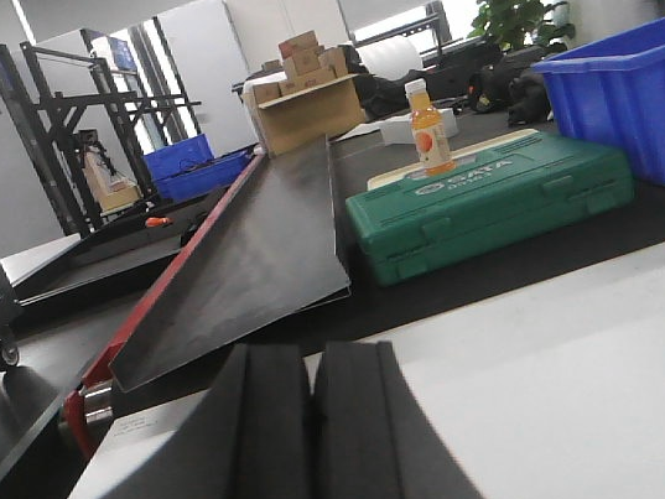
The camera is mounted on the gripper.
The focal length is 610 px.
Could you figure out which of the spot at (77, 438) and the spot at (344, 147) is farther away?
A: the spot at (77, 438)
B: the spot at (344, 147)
B

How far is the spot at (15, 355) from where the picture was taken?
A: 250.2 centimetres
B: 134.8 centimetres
B

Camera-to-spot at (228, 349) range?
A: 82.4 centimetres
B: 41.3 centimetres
A

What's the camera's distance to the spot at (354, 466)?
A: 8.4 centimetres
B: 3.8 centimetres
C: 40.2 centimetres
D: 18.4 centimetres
A

